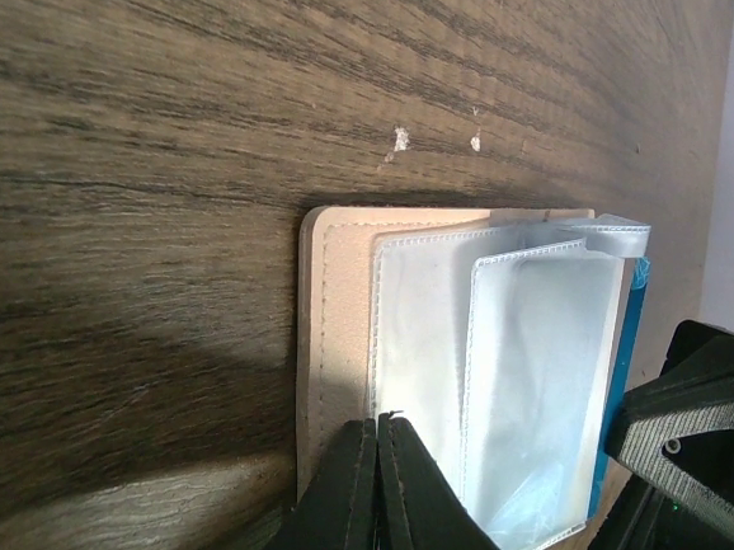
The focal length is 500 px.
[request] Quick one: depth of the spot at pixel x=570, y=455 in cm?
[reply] 14.3 centimetres.
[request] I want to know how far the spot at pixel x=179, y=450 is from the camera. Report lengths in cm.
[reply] 7.0 centimetres.
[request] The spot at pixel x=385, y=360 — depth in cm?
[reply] 9.5 centimetres.
